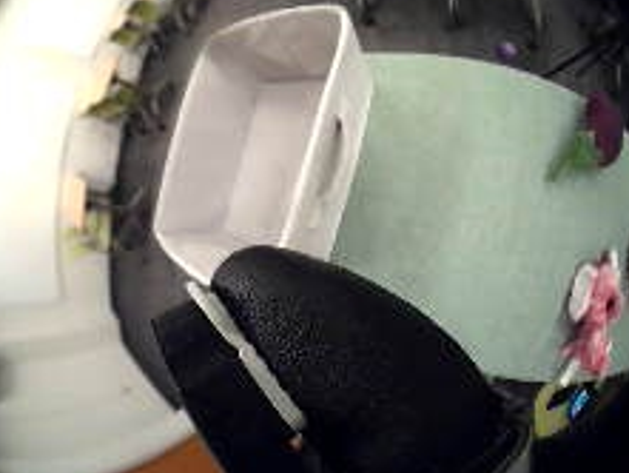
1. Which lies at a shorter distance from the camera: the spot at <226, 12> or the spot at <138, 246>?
It's the spot at <226, 12>.
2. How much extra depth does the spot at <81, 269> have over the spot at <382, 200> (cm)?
I'd say 137.4 cm.
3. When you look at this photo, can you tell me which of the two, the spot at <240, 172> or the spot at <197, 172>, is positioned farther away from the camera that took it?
The farther one is the spot at <240, 172>.
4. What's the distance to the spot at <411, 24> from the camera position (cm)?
About 85.1 cm from the camera.
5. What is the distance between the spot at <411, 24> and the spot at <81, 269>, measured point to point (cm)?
Close to 383.0 cm.
